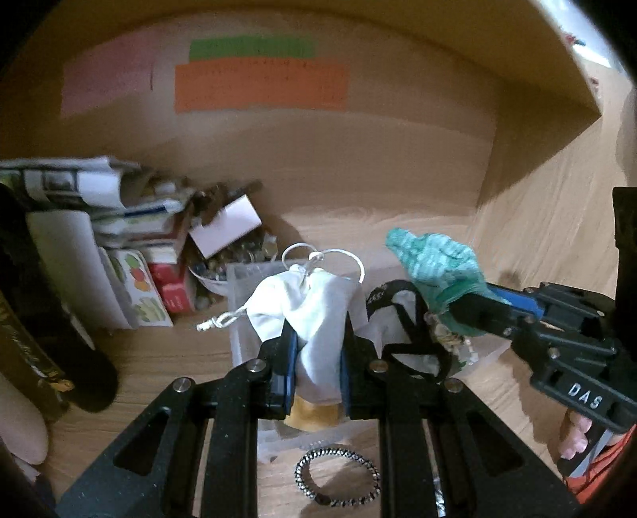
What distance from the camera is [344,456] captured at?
0.15 metres

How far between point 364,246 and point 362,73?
0.27 metres

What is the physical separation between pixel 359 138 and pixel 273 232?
17.5 cm

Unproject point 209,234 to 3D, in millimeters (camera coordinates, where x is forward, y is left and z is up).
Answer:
(231, 109, 24)

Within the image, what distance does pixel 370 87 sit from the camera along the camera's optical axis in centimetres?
25.1

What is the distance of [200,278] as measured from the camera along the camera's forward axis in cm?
23.4

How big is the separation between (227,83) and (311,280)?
243mm

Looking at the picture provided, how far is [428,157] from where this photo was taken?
33.7cm

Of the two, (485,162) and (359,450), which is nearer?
(359,450)

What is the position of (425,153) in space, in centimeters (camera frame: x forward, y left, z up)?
(33.0, -16.8, 16.2)

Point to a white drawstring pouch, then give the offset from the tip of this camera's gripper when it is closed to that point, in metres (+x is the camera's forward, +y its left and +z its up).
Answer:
(309, 303), offset (-0.026, 0.003, 0.015)

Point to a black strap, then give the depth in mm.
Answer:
(414, 326), 211 mm

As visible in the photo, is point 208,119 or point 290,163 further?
point 290,163

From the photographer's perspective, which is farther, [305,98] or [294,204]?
[294,204]

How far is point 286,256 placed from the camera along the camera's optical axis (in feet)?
1.17

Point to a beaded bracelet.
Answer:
[337,476]

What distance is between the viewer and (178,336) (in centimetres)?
22.7

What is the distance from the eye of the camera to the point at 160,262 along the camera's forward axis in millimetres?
195

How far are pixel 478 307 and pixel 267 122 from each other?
273 mm

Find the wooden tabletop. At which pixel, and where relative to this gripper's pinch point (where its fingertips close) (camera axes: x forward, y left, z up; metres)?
(167,358), offset (0.071, 0.154, -0.069)

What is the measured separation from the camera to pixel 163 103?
19.4 cm
